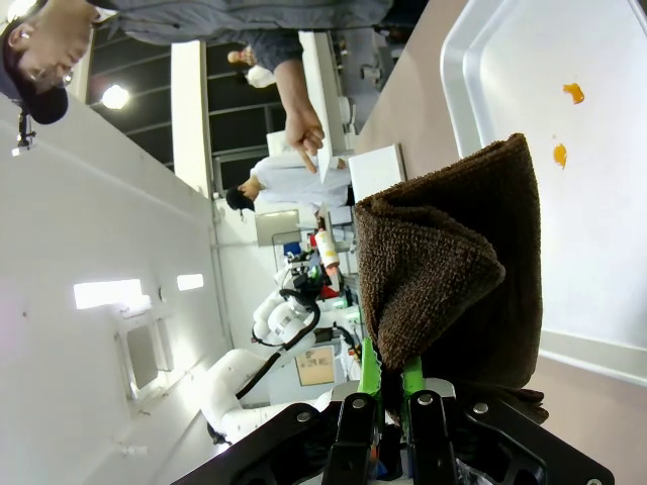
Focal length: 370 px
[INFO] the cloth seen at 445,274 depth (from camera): 0.106 metres
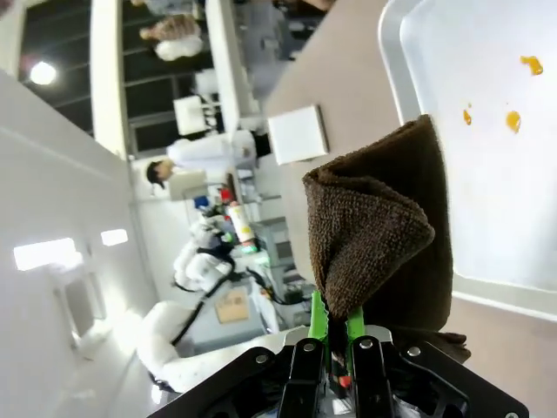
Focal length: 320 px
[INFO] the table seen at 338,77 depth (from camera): 0.521 metres
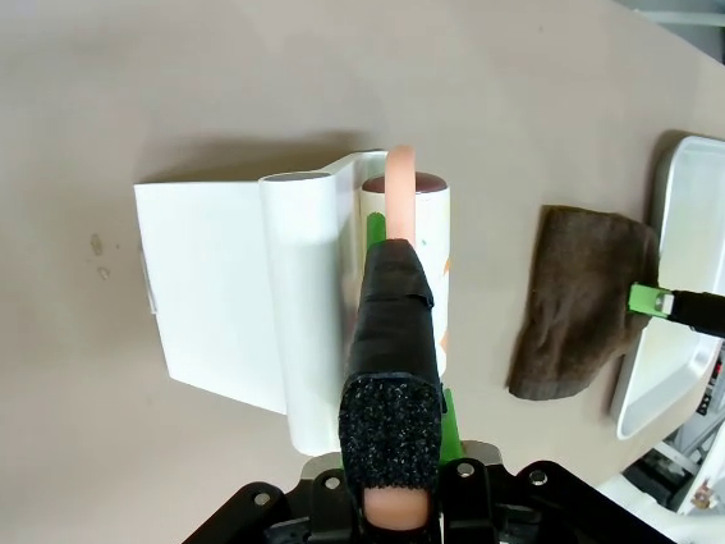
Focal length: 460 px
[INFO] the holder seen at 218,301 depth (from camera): 0.190 metres
